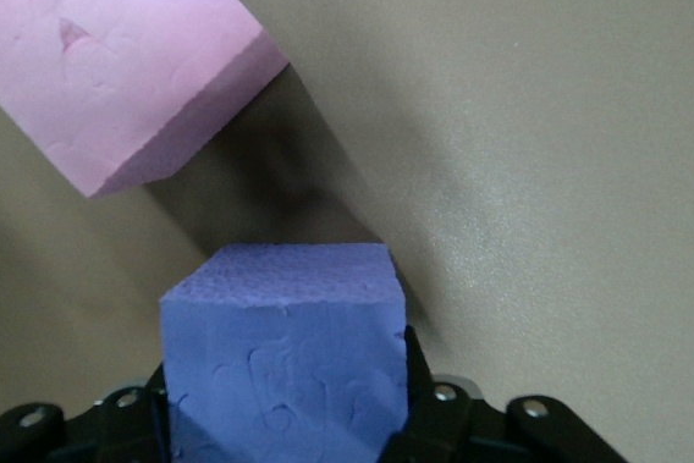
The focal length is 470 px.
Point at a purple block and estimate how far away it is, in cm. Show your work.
Pixel: (282, 335)
Edge pixels: (164, 353), (405, 353)
Span in the image = 405 - 164 = 241 px
Actual span ≈ 5.5 cm
Distance = focal length · actual span / span in the image = 470 · 5.5 / 241 = 10.7 cm
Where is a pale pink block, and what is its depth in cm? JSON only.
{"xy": [92, 22], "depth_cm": 10.9}
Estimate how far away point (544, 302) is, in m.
0.163
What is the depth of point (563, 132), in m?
0.159
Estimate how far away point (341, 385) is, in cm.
10.6
